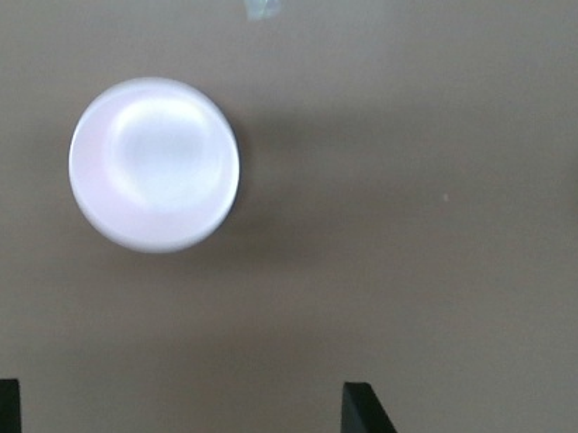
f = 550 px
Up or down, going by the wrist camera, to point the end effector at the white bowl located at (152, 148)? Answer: To be aimed dead at the white bowl located at (152, 148), I should move in my camera view up.
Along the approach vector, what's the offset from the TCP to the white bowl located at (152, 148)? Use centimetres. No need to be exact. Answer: The white bowl located at (152, 148) lies ahead of the gripper tips, along the gripper axis, by 26 cm.
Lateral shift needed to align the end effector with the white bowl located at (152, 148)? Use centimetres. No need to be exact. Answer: The lateral shift required before the jaws line up with the white bowl located at (152, 148) is 4 cm left.
